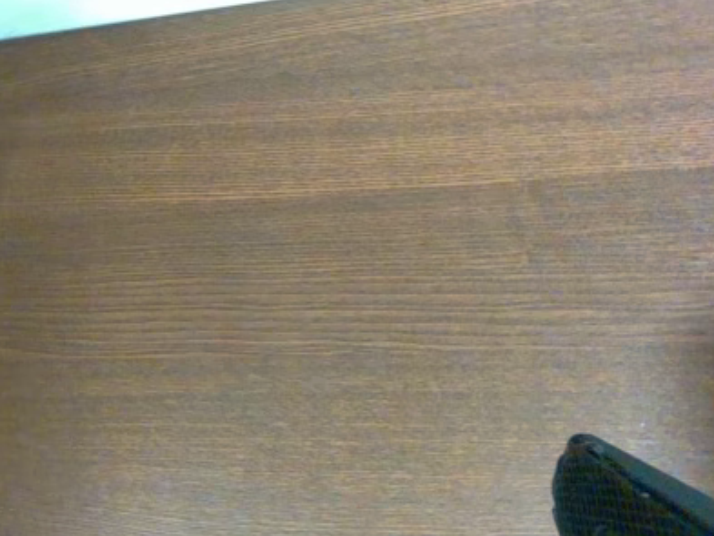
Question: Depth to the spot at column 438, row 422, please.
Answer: 0.368 m or so.

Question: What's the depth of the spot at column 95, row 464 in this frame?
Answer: It's roughly 0.378 m from the lens.

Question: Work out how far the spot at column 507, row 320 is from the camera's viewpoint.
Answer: Somewhere near 0.374 m.

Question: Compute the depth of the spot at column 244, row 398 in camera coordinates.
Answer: The spot at column 244, row 398 sits about 0.378 m away.

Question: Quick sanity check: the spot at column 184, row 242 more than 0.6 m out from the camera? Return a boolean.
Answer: false

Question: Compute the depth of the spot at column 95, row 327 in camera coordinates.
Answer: The camera is 0.392 m from the spot at column 95, row 327.

